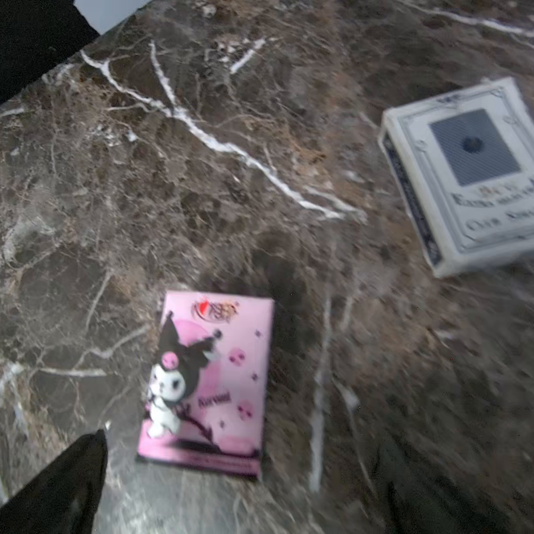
Query: Left or right: which way does the white card box seen at (488, 175) travel to reach the pink pocket tissue packet seen at (211, 383) in this shot?
Result: Left
Query: To get the pink pocket tissue packet seen at (211, 383) onto the white card box seen at (488, 175), is the required image direction down or up?
Result: Up
Query: Would the gripper, opening to 3 inches, be too small for the pink pocket tissue packet seen at (211, 383)? Answer yes or no.
Result: No
